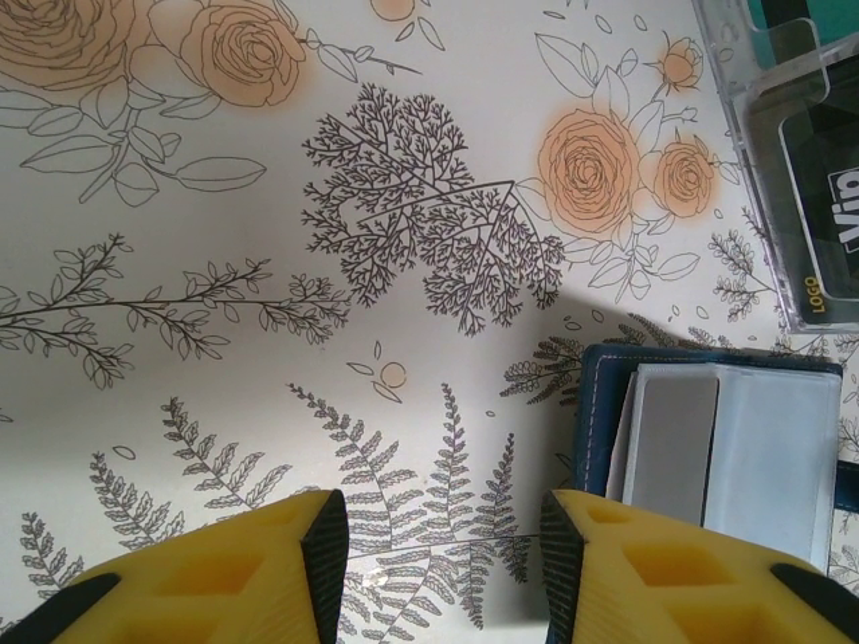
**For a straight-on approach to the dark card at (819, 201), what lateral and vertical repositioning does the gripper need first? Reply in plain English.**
Shift 13.9 centimeters right and 2.9 centimeters up.

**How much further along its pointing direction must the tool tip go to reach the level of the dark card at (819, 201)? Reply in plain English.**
12.2 centimeters along the approach axis.

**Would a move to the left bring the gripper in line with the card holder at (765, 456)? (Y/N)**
N.

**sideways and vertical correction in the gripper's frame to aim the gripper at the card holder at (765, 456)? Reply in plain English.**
Go 11.8 centimeters right and 5.4 centimeters down.

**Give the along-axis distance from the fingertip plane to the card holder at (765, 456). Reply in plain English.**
7.9 centimeters in the pointing direction.

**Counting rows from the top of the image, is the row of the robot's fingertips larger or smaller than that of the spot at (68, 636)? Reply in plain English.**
The row number is smaller for the robot's fingertips.

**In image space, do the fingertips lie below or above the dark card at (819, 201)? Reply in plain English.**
In the picture, the fingertips are below the dark card at (819, 201).

